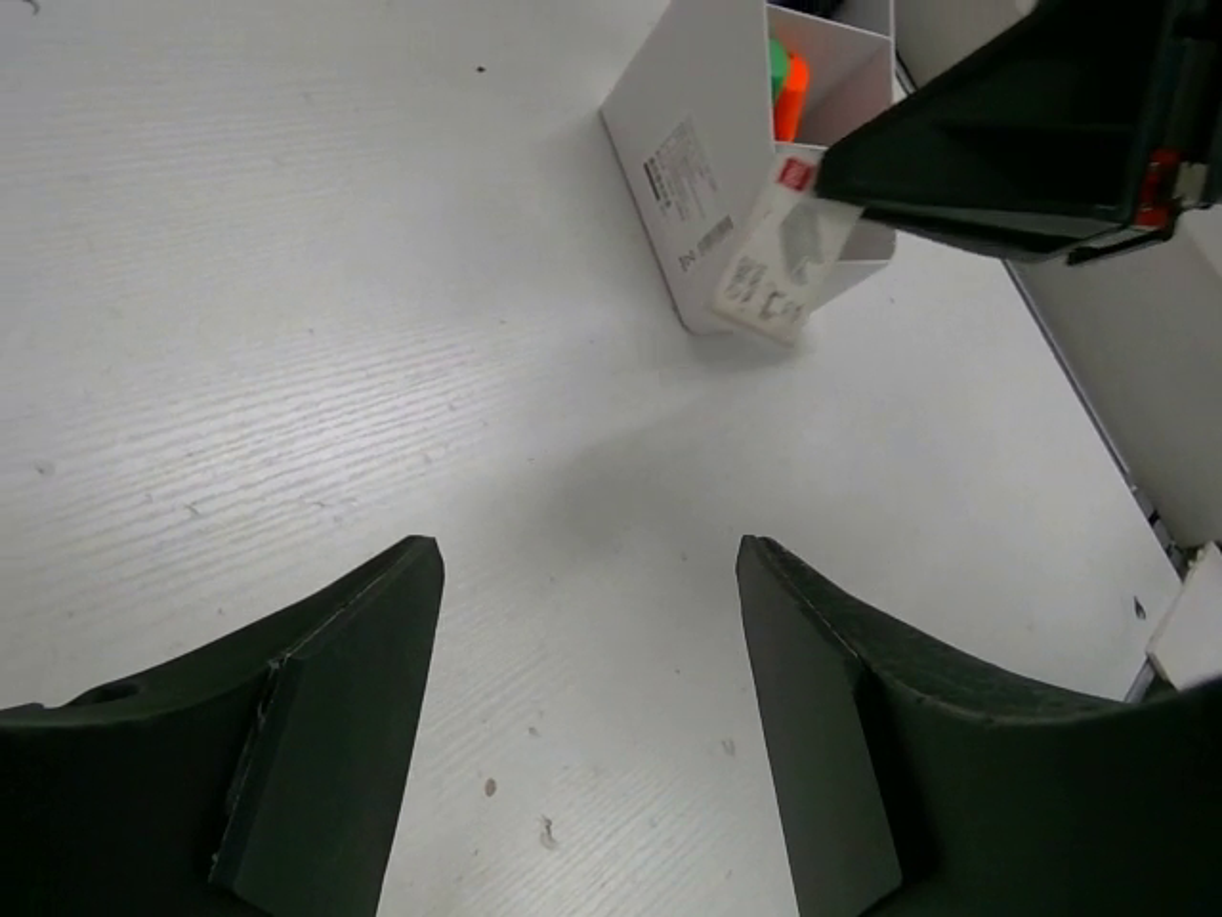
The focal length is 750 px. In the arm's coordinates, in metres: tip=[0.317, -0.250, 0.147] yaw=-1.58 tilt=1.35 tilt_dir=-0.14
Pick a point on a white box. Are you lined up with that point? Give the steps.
White box: pixel (690, 106)
Where the gripper would land if lowered vertically: (398, 660)
Offset right in the image ≈ 0.089 m
Offset up in the image ≈ 0.253 m
Image right, in the arm's axes = (cos(yaw), sin(yaw)) = (cos(-1.58), sin(-1.58)) = (-0.009, -1.000)
Image up, in the arm's axes = (-sin(yaw), cos(yaw)) = (1.000, -0.009)
Move = offset right × image right + offset up × image up = 0.089 × (-0.009, -1.000) + 0.253 × (1.000, -0.009) = (0.252, -0.091) m
Target = tip + move = (0.317, -0.250) + (0.252, -0.091) = (0.569, -0.341) m
Distance to move = √(0.252² + (-0.091)²) = 0.268 m
Lined up (within 0.02 m)? 0.268 ≥ 0.02, so no
